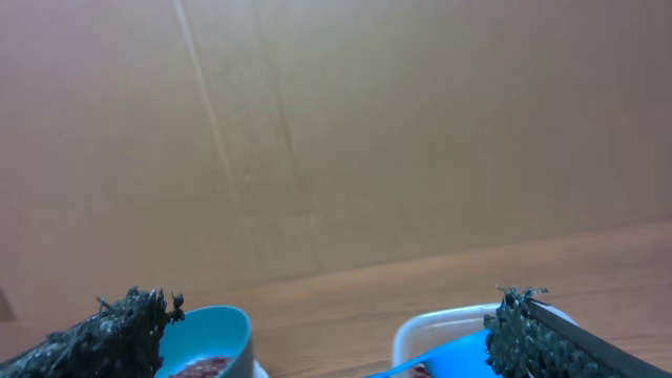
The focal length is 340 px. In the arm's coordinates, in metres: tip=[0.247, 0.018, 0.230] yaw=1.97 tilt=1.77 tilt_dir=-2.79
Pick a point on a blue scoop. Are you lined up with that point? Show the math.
Blue scoop: at (456, 361)
Going straight down, the gripper lands: below the image
Offset right in the image ≈ 0.059 m
Offset up in the image ≈ 0.148 m
Image right, in the arm's axes = (cos(yaw), sin(yaw)) = (cos(1.97), sin(1.97)) = (-0.389, 0.921)
Image up, in the arm's axes = (-sin(yaw), cos(yaw)) = (-0.921, -0.389)
Move = offset right × image right + offset up × image up = 0.059 × (-0.389, 0.921) + 0.148 × (-0.921, -0.389) = (-0.159, -0.003) m
Target = tip + move = (0.247, 0.018) + (-0.159, -0.003) = (0.088, 0.015) m
Length of the move = √((-0.159)² + (-0.003)²) = 0.159 m
Lined up (within 0.02 m)? 0.159 ≥ 0.02, so no
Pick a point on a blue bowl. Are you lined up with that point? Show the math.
Blue bowl: at (213, 332)
Going straight down, the gripper lands: below the image
Offset right in the image ≈ -0.196 m
Offset up in the image ≈ 0.280 m
Image right, in the arm's axes = (cos(yaw), sin(yaw)) = (cos(1.97), sin(1.97)) = (-0.389, 0.921)
Image up, in the arm's axes = (-sin(yaw), cos(yaw)) = (-0.921, -0.389)
Move = offset right × image right + offset up × image up = -0.196 × (-0.389, 0.921) + 0.280 × (-0.921, -0.389) = (-0.182, -0.289) m
Target = tip + move = (0.247, 0.018) + (-0.182, -0.289) = (0.065, -0.271) m
Length of the move = √((-0.182)² + (-0.289)²) = 0.342 m
Lined up (within 0.02 m)? 0.342 ≥ 0.02, so no
